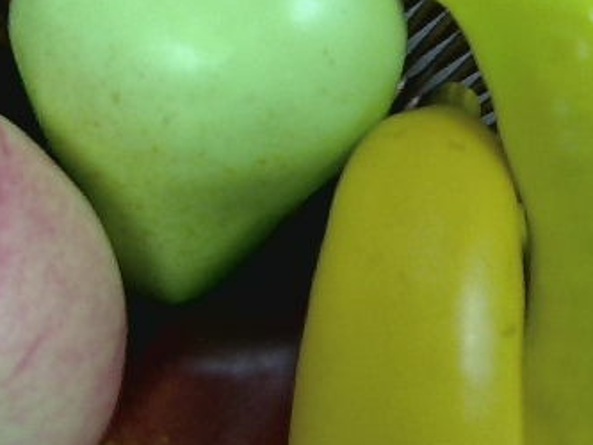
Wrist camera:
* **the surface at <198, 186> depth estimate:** 149 mm
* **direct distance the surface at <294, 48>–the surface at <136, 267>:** 56 mm
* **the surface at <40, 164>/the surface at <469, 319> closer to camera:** the surface at <469, 319>
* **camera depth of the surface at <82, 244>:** 139 mm
